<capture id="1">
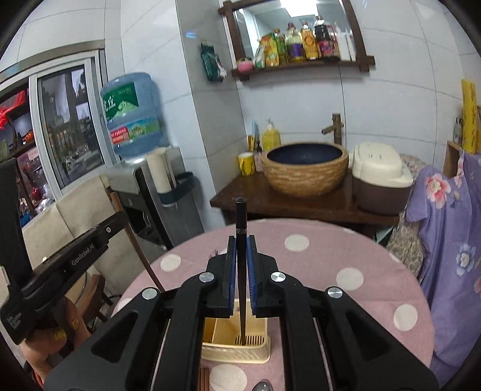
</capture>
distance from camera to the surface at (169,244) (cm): 84.4
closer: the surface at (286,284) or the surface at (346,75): surface at (286,284)
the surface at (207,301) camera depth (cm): 6.4
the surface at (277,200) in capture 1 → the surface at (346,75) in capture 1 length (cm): 72.9
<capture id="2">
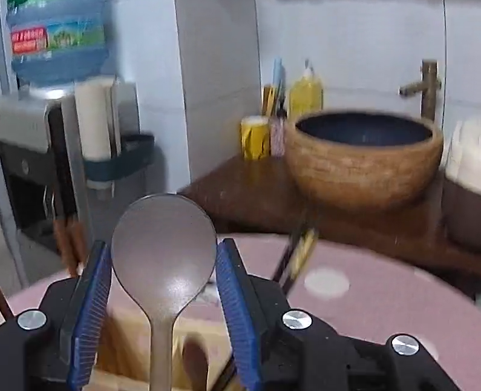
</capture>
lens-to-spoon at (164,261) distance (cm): 12.1
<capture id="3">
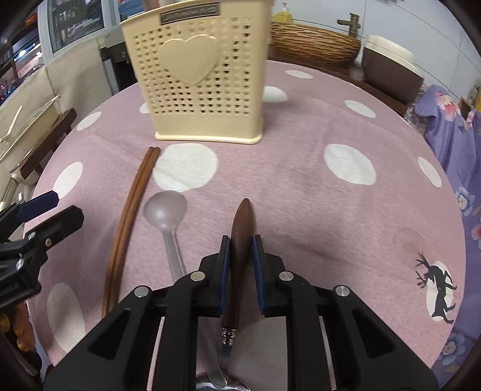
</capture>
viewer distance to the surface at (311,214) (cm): 14.5
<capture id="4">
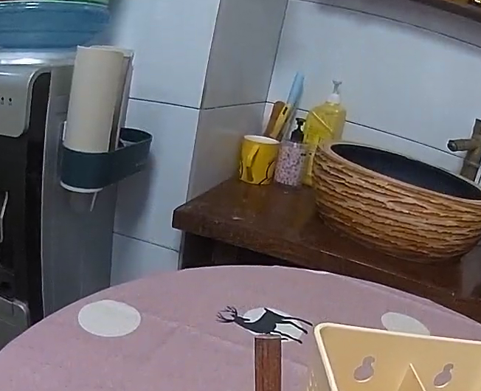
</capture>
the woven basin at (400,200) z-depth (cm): 72.7
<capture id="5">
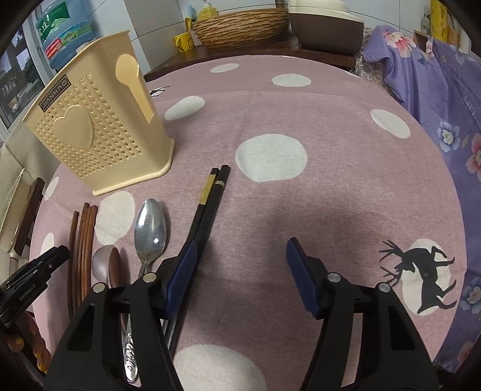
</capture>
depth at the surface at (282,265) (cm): 11.8
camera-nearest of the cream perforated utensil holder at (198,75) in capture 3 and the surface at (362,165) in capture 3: cream perforated utensil holder at (198,75) in capture 3
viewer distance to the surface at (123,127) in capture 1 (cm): 63.0
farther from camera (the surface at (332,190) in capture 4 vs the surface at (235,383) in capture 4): surface at (332,190) in capture 4
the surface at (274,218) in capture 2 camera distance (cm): 76.5
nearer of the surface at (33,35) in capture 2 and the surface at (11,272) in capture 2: surface at (33,35) in capture 2
